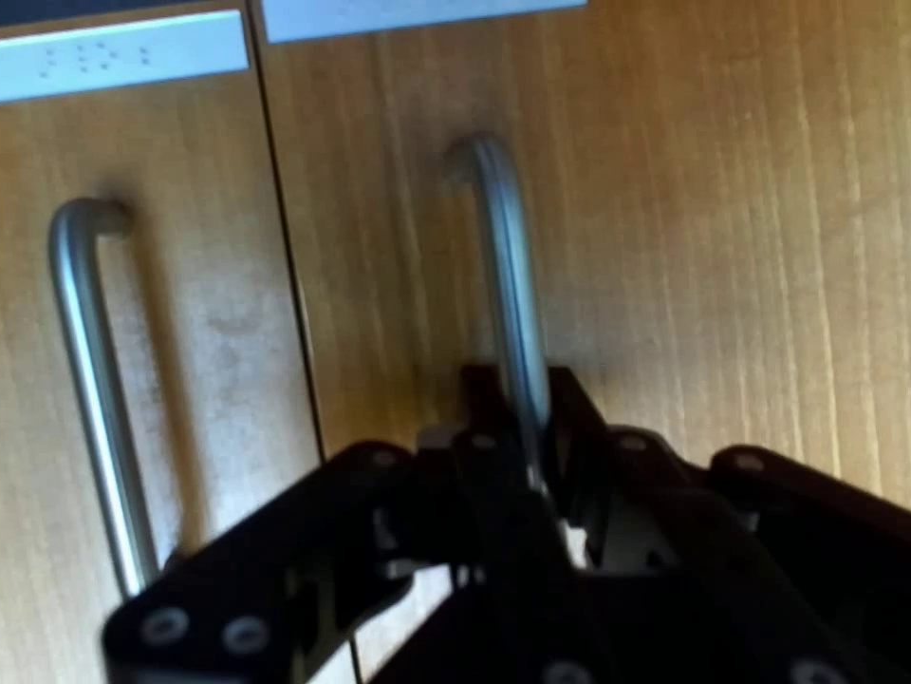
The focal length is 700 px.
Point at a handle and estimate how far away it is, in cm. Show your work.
Pixel: (85, 217)
Endpoints: (85, 199), (118, 586)
Apparent size = sqrt((118 - 85)**2 + (586 - 199)**2) = 388 px
Physical size ~ 8.8 cm
Distance from the camera = focal length * physical size / apparent size = 700 * 8.8 / 388 = 15.9 cm
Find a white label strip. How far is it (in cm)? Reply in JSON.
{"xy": [187, 46], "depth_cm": 18.0}
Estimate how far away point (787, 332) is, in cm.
18.4
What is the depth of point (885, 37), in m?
0.178
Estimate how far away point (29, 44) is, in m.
0.178
